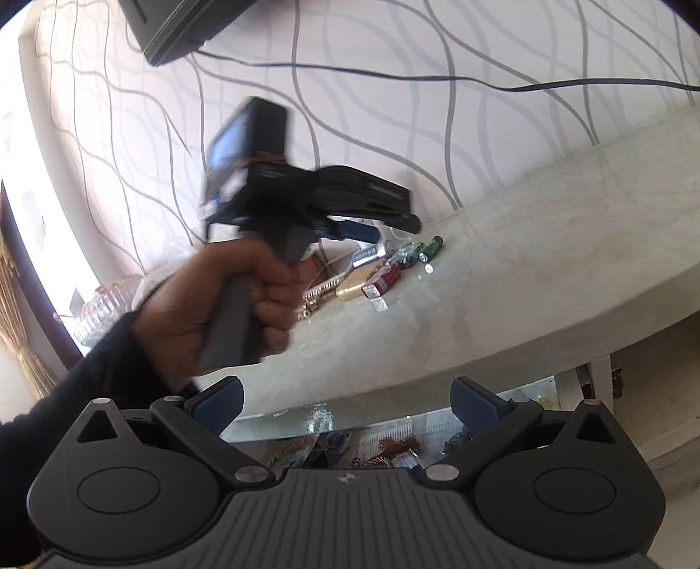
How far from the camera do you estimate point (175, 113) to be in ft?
1.772

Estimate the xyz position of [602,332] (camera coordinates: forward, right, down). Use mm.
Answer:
(128, 127, 15)

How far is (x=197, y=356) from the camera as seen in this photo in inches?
7.51

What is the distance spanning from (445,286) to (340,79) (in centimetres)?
38.6

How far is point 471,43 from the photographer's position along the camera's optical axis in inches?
13.36

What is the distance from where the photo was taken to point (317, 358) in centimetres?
29.7

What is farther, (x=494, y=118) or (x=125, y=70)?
(x=125, y=70)

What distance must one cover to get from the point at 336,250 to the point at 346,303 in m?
0.215

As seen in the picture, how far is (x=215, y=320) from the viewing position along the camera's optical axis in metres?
0.194

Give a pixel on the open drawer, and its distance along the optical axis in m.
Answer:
(372, 442), 0.339 m

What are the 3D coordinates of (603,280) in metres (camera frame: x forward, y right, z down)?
(0.141, 0.142, -0.012)

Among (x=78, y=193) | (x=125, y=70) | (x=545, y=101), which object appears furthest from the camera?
(x=78, y=193)

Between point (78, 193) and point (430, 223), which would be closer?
point (430, 223)

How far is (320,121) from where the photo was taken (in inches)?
18.70

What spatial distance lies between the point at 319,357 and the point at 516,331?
0.181 metres

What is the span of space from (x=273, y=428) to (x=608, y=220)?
0.317 metres

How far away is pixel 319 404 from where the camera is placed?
0.221 meters

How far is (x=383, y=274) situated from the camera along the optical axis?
34.7 cm
